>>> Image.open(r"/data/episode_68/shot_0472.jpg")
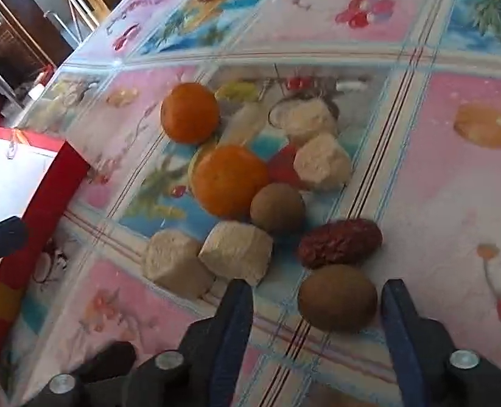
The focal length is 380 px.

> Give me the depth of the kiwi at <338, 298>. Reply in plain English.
The depth of the kiwi at <338, 298> is 4.5 in.
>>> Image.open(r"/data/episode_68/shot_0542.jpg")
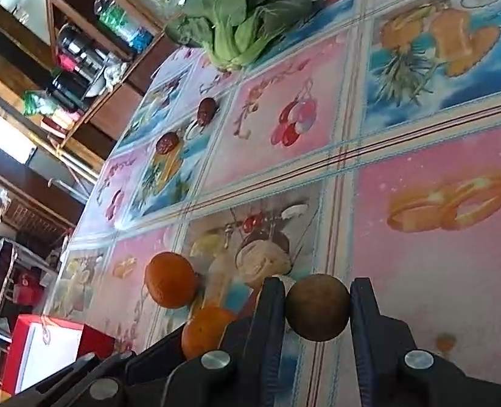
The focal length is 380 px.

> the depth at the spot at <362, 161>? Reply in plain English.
Relative to the camera, the spot at <362, 161> sits at a depth of 7.2 in.
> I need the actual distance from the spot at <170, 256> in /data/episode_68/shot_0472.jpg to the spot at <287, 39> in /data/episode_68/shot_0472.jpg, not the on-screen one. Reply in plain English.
From the spot at <170, 256> in /data/episode_68/shot_0472.jpg to the spot at <287, 39> in /data/episode_68/shot_0472.jpg it is 6.6 in.
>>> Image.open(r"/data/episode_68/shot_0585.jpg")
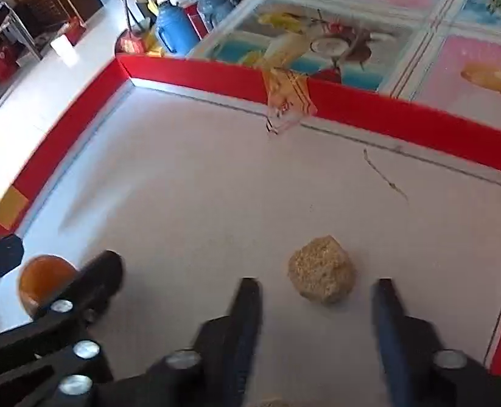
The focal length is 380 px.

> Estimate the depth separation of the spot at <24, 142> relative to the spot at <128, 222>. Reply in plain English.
Compared with the spot at <128, 222>, the spot at <24, 142> is farther from the lens by 75.7 in.
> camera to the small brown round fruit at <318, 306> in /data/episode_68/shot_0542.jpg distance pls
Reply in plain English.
From where the picture was taken, the small brown round fruit at <318, 306> in /data/episode_68/shot_0542.jpg is about 4.5 in away.
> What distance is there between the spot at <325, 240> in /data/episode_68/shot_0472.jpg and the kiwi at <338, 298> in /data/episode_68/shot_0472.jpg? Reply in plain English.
The spot at <325, 240> in /data/episode_68/shot_0472.jpg and the kiwi at <338, 298> in /data/episode_68/shot_0472.jpg sit about 0.9 in from each other.
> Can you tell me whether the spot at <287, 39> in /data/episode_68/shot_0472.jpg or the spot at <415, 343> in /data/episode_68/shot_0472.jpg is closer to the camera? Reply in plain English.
Between the spot at <415, 343> in /data/episode_68/shot_0472.jpg and the spot at <287, 39> in /data/episode_68/shot_0472.jpg, the nearer to the camera turns out to be the spot at <415, 343> in /data/episode_68/shot_0472.jpg.
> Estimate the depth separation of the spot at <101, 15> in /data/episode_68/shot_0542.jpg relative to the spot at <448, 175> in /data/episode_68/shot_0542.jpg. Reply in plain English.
The additional distance from the camera to the spot at <101, 15> in /data/episode_68/shot_0542.jpg, beyond the spot at <448, 175> in /data/episode_68/shot_0542.jpg, is 45.9 in.
